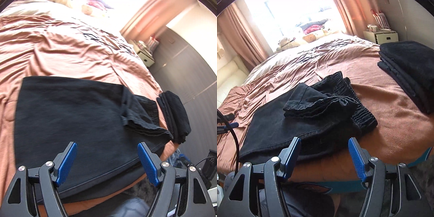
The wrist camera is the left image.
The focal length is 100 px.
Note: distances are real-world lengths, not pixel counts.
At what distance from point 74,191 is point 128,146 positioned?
0.595ft

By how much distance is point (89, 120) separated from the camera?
9.86 inches

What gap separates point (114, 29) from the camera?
0.889 m

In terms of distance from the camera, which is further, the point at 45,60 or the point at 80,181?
the point at 45,60

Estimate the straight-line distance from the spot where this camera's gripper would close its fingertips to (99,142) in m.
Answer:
0.110

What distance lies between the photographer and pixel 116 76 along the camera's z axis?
1.520ft

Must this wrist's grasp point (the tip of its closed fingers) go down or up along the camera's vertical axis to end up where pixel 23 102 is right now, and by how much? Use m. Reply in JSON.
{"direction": "up", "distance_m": 0.062}

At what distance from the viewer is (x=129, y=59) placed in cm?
59.5

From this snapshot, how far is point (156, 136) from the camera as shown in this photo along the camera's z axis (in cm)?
32.7

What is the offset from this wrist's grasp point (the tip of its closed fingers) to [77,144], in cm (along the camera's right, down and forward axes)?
(-6.3, 3.3, 7.5)

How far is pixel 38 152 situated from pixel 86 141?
0.108 meters

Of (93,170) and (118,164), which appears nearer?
(93,170)

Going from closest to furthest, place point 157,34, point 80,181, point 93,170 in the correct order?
point 80,181 < point 93,170 < point 157,34

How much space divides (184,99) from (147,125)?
51.77 inches

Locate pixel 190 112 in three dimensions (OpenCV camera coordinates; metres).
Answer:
(1.160, 0.037, 1.103)

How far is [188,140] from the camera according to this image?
1.089m

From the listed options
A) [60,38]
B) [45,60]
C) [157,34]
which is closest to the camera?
[45,60]

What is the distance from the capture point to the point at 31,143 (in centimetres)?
14.9

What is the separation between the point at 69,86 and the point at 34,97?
10.0 centimetres

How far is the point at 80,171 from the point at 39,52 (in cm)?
42.3

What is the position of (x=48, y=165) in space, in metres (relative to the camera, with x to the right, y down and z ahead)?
(-0.048, 0.045, 0.063)

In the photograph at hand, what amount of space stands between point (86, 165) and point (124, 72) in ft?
1.586

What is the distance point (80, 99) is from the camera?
0.264m

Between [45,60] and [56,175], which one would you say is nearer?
[56,175]

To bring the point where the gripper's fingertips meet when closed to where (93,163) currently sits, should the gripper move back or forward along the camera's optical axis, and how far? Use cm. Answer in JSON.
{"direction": "forward", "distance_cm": 6.5}

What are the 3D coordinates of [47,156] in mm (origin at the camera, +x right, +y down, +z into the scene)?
(-118, 90, 157)

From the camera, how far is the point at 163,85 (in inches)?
57.24
